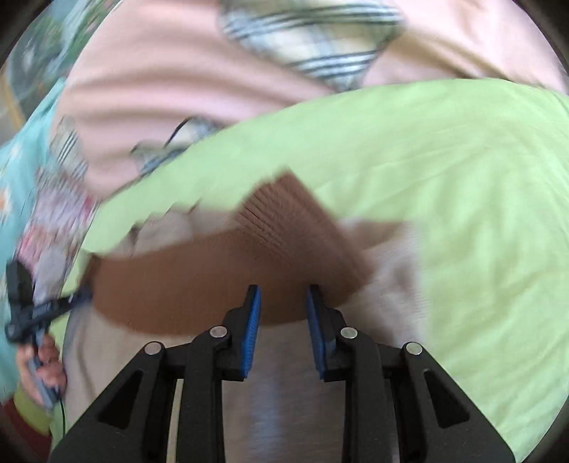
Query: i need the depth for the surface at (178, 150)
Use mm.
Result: 321 mm.
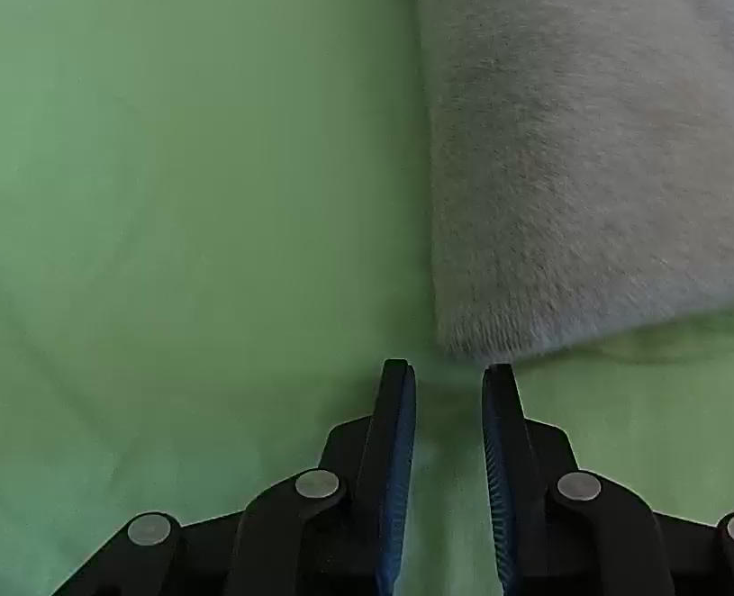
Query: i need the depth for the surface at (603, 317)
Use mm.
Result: 116 mm.
